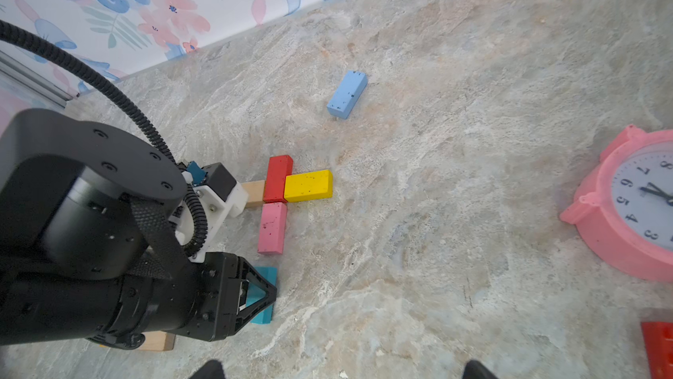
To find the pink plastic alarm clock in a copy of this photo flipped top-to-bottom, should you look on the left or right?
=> Right
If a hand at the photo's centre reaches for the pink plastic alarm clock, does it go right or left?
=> Right
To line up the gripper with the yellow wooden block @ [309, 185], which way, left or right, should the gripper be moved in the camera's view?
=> Left
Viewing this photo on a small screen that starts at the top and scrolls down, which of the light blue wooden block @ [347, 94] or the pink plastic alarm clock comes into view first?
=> The light blue wooden block
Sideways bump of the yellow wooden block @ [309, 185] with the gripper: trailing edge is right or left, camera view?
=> Right
